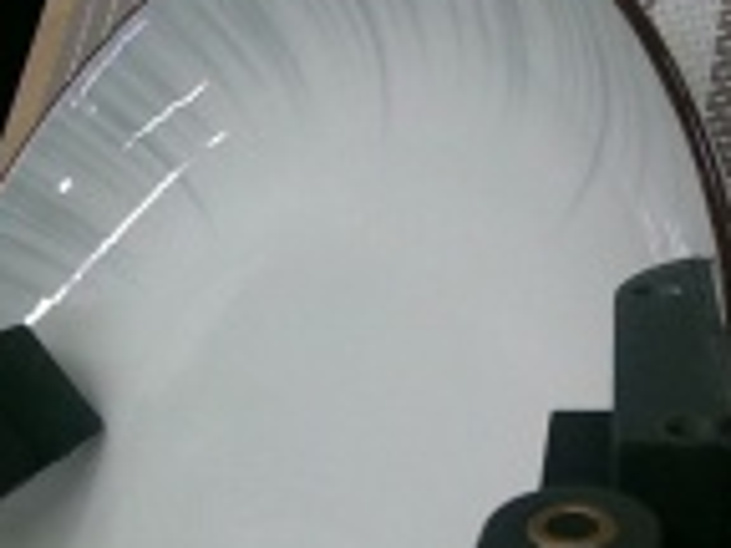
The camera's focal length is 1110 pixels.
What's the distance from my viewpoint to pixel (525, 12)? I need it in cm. ~13.6 cm
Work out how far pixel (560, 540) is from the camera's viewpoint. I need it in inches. ~2.6 in
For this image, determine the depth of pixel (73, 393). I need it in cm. ~20.9 cm
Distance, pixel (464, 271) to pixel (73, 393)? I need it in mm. ~87 mm
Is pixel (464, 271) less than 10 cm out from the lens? no
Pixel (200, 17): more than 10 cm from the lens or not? yes
